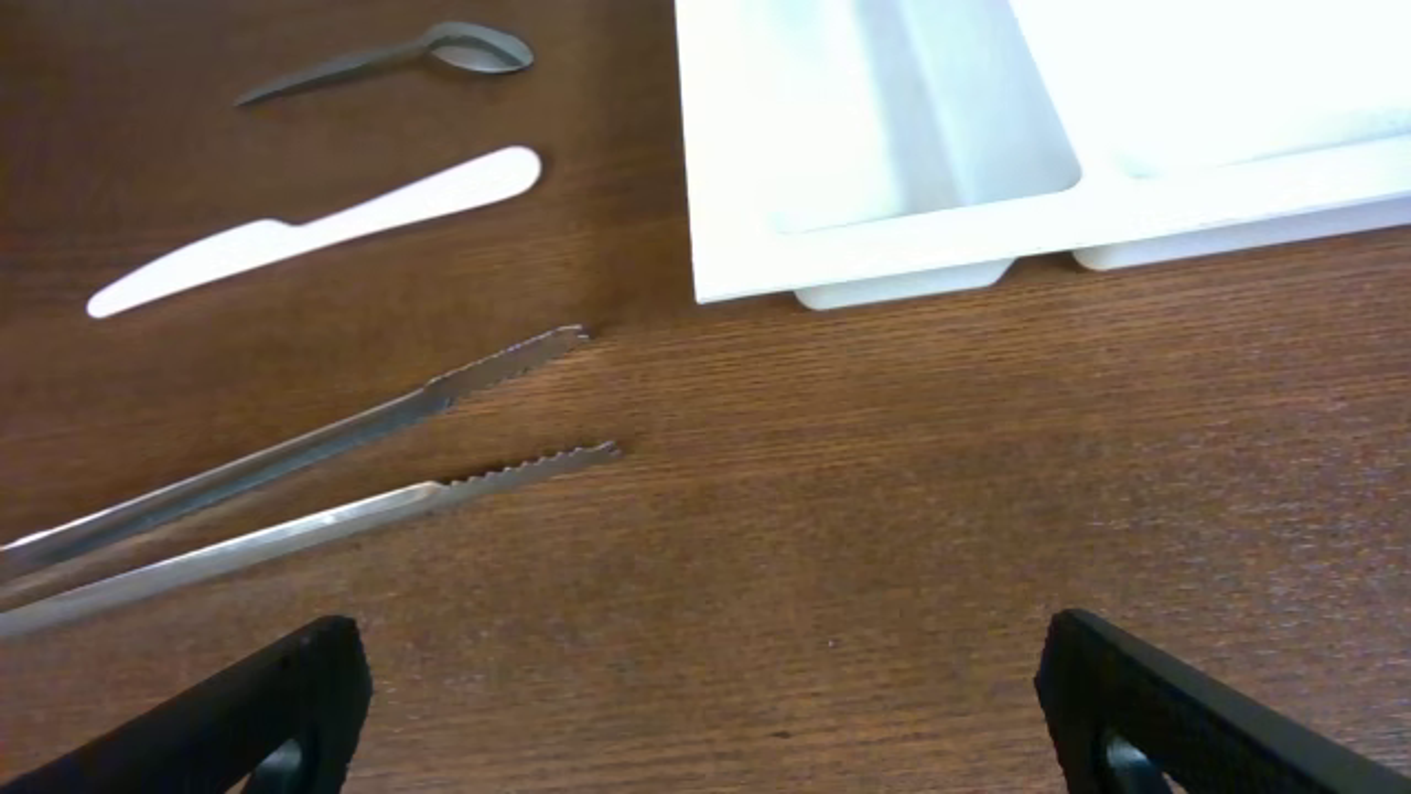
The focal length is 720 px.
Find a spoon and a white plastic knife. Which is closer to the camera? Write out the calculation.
Spoon: at (477, 47), depth ≈ 28.9 cm
White plastic knife: at (488, 179), depth ≈ 25.6 cm
Comparison: 25.6 < 28.9
Answer: white plastic knife
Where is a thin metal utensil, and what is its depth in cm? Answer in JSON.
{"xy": [424, 497], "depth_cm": 20.2}
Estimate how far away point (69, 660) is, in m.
0.199
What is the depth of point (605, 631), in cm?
17.8
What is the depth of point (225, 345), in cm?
24.4
